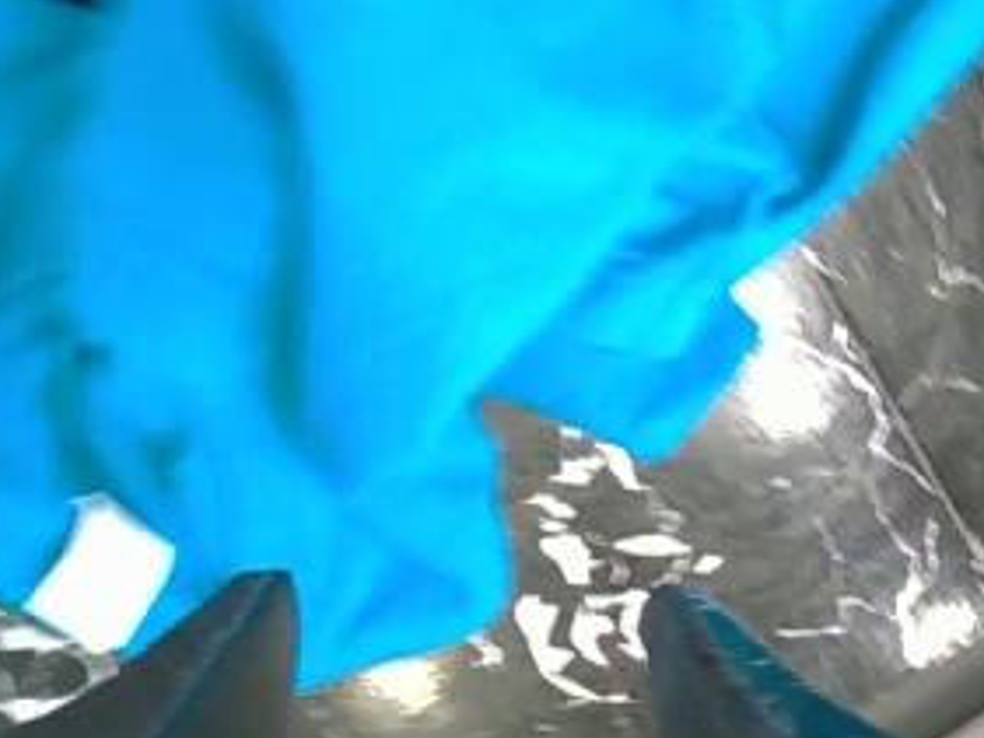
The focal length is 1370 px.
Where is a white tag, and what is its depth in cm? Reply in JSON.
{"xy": [106, 578], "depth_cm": 26.3}
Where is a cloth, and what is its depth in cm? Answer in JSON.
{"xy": [470, 54], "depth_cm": 22.7}
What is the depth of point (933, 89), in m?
0.295
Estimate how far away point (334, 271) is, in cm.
23.7
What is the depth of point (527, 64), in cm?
22.9
